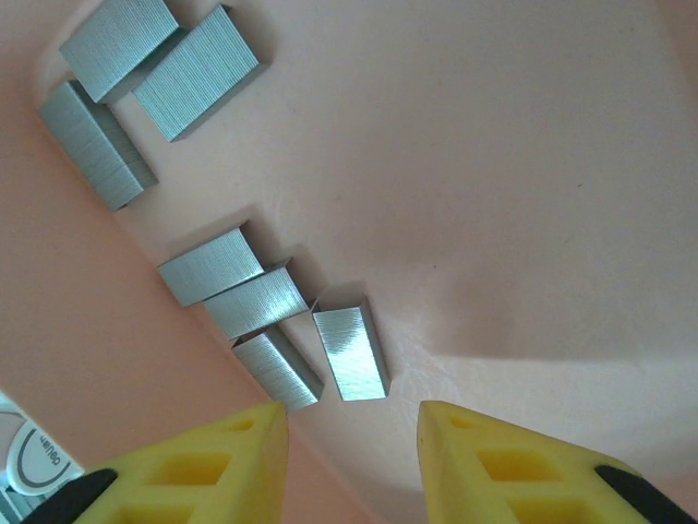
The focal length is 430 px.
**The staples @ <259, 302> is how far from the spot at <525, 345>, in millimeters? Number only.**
68

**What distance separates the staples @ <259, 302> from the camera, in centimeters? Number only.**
11.1

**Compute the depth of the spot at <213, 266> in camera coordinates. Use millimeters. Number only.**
108

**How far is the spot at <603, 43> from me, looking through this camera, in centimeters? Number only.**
7.7

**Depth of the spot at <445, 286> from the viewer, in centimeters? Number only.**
10.3

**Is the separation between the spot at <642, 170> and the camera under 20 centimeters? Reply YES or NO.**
YES

